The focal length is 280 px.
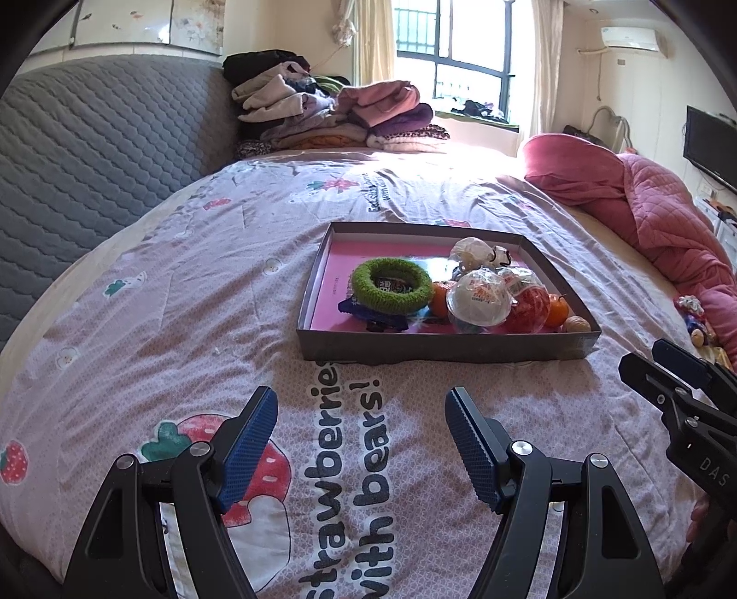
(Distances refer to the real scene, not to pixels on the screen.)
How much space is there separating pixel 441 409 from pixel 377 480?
0.07 meters

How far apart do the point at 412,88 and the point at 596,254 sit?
3.332 ft

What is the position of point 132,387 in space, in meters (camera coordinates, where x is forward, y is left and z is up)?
(0.187, 0.208, -0.064)

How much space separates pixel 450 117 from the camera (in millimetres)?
2208

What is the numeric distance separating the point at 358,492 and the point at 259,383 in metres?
0.12

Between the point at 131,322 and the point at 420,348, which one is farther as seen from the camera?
the point at 131,322

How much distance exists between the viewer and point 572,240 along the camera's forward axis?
46.1 centimetres

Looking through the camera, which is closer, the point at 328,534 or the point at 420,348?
the point at 328,534

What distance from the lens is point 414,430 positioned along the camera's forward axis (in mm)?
180

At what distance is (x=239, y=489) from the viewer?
68 mm

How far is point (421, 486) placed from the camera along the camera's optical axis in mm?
150

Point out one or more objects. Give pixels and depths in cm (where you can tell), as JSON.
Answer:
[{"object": "grey padded headboard", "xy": [92, 152]}, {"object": "red wrapped ball", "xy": [530, 309], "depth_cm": 23.1}, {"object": "white toy", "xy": [475, 251], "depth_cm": 29.4}, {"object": "clear wrapped ball", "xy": [479, 300]}, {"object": "shallow grey box", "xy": [442, 353], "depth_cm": 22.6}, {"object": "green fuzzy ring", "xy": [392, 288]}]

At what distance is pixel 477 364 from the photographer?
22.9 centimetres

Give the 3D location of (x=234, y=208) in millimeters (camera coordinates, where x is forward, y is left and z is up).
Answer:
(493, 257, 213)

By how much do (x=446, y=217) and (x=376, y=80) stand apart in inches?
89.00

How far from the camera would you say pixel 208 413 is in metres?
0.18

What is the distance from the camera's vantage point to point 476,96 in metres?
2.45

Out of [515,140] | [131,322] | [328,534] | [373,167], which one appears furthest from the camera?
[515,140]
